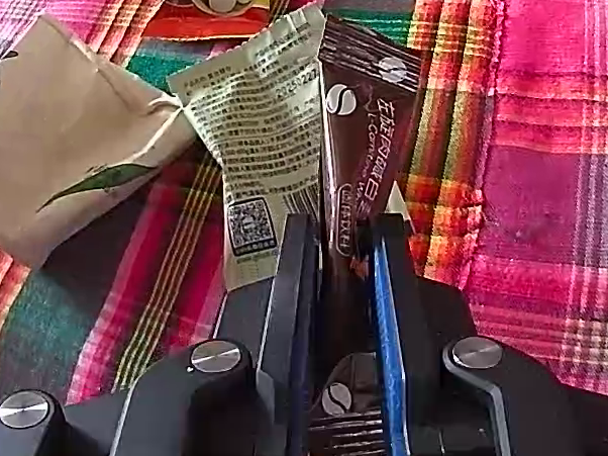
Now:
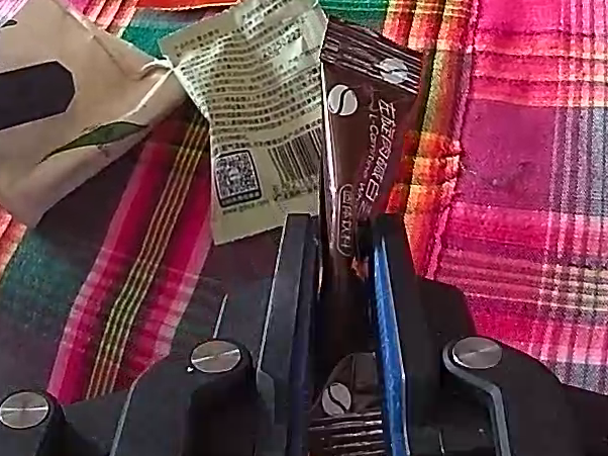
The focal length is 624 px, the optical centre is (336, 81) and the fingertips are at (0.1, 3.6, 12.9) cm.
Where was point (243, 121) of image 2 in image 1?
[257, 166]
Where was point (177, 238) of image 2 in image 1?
[188, 285]
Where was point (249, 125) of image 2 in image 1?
[264, 171]
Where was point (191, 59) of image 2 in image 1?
[202, 98]
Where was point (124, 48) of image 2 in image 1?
[129, 80]
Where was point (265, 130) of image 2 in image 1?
[279, 176]
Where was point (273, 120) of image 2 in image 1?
[288, 165]
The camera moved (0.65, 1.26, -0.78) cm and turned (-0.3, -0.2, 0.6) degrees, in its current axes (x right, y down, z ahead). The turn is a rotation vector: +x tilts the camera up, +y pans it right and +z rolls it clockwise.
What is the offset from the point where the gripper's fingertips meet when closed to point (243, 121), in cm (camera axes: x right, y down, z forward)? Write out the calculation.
Match in image 1: (257, 166)
Lens distortion: small
Corrected for the turn = (257, 166) rotated by (0.3, 0.2, -0.6) degrees = (260, 163)
Parallax in y = 163 - 121 = 42 px
Pixels from centre = 163 - 81 = 82 px
Depth = (focal length * move down - pixels from centre * move ahead) / parallax = (624 * 1.26 - 82 * (-0.78)) / 42 = (786.24 - (-63.96)) / 42 = 850.2 / 42 = 20.2 cm
Right of the camera = (x - centre x) * depth / focal length = (243 - 336) * 20.2 / 624 = -3.0 cm
Down from the camera = (y - centre y) * depth / focal length = (121 - 81) * 20.2 / 624 = 1.3 cm
Offset = (right, down, depth) - fingertips = (-3.0, 1.3, 20.2) - (0.1, 3.6, 12.9) = (-3.1, -2.3, 7.3) cm
Would the fingertips close on that exact spot? no
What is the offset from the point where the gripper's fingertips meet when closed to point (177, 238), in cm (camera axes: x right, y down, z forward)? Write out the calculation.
Match in image 1: (188, 285)
Lens distortion: too large to triangulate
Depth by eye ~ 18.9 cm
Right of the camera ~ -5.1 cm
Down from the camera ~ 5.0 cm
Offset = (right, down, depth) - fingertips = (-5.1, 5.0, 18.9) - (0.1, 3.6, 12.9) = (-5.2, 1.4, 6.0) cm
Would the fingertips close on that exact spot? no
